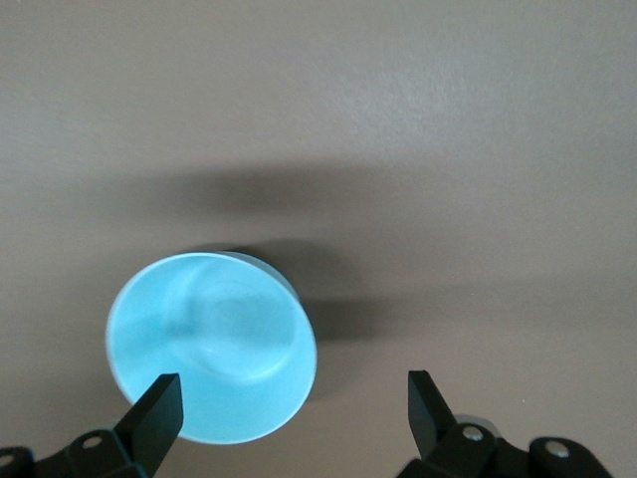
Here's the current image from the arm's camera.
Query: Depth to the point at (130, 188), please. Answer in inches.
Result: 9.9 inches
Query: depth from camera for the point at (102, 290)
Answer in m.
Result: 0.268 metres
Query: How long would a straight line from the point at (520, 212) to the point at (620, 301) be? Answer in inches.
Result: 3.6 inches
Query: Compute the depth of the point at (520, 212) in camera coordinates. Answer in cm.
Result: 24.0 centimetres
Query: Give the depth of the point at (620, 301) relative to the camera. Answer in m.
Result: 0.249 metres
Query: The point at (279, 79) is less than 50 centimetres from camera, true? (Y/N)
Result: Y
